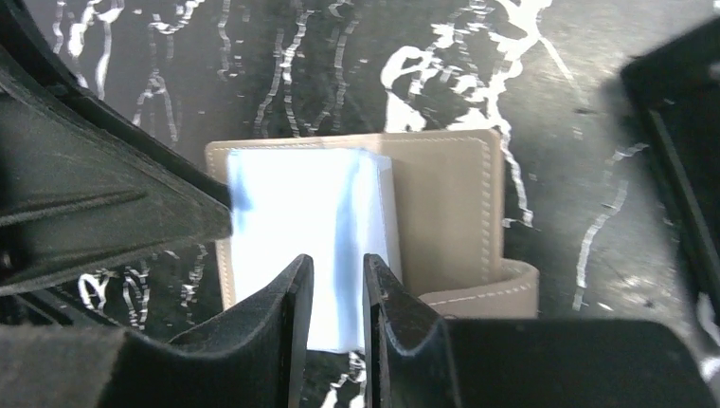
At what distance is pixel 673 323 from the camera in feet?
0.503

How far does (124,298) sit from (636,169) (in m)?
0.305

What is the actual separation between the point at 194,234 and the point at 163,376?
0.131m

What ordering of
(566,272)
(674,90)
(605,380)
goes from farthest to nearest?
(566,272) → (674,90) → (605,380)

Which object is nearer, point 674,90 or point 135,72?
point 674,90

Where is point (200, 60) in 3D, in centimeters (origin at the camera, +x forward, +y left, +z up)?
(22.1, 8.6, 7.7)

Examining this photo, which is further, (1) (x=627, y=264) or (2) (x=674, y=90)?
(1) (x=627, y=264)

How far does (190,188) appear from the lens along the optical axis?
0.534 ft

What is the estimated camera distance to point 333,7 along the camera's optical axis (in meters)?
0.187

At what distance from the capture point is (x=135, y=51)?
0.783 feet

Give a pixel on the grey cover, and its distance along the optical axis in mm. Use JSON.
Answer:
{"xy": [447, 211], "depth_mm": 159}

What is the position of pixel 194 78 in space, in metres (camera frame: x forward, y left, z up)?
(0.225, 0.090, 0.069)

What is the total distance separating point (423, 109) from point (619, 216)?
8.7 cm

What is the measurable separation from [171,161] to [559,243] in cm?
16.2

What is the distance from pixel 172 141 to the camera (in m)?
0.238

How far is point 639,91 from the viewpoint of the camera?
12.1cm

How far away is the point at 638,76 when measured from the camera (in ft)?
0.393

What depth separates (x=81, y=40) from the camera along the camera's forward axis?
0.255 m
